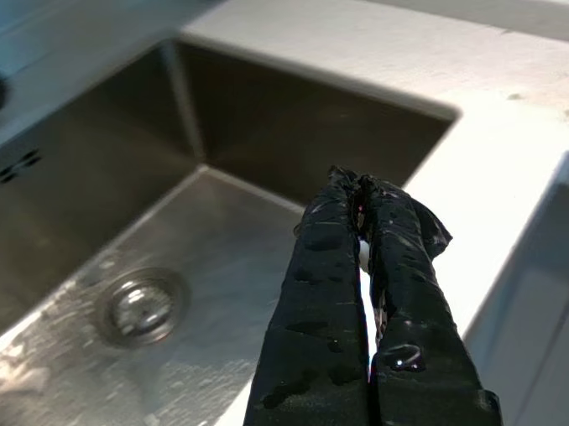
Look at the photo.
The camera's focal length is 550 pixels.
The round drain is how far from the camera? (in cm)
67.9 centimeters

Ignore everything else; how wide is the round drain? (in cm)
10.8 centimeters

